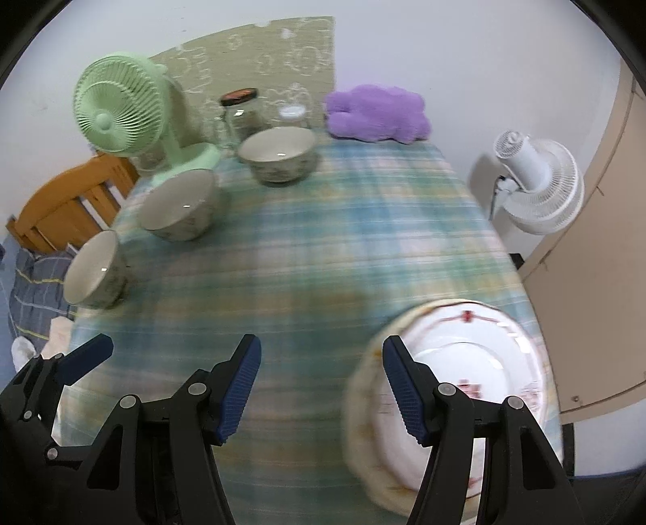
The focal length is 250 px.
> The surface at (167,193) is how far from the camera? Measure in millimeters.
314
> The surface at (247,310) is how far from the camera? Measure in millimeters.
267
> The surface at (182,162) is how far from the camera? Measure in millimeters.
428
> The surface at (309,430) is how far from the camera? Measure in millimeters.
198
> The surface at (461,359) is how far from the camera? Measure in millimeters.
197
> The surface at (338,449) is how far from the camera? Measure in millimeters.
187
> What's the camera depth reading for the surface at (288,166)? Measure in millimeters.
326
